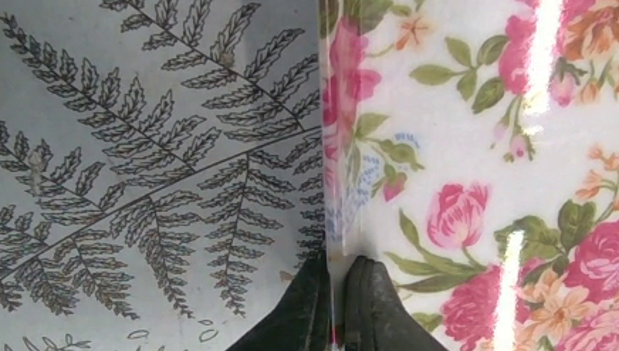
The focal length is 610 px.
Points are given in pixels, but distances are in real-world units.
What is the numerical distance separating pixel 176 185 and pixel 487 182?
0.235ft

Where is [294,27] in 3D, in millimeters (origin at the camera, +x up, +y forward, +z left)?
(29, 121, 3)

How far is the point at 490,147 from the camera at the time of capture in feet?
0.455

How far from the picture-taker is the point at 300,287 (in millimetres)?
117

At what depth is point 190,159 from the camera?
0.131 metres

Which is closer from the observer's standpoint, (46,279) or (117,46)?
(117,46)

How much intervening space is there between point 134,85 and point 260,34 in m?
0.026

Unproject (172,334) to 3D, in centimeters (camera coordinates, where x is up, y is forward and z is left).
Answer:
(-4.0, 15.4, 3.4)

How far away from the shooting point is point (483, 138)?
0.137m

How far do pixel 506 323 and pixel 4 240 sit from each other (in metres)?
0.129

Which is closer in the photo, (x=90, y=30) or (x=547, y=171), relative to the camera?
(x=90, y=30)

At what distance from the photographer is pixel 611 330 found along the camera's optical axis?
178mm

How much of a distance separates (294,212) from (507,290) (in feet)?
0.213

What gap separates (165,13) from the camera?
0.381 feet

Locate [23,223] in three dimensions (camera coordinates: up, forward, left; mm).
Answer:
(-10, 132, 60)

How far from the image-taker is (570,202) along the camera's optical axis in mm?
150

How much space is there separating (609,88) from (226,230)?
9.4cm

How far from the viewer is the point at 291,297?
4.36 inches

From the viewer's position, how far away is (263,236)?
0.472 ft

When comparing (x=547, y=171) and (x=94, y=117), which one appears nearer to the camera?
(x=94, y=117)
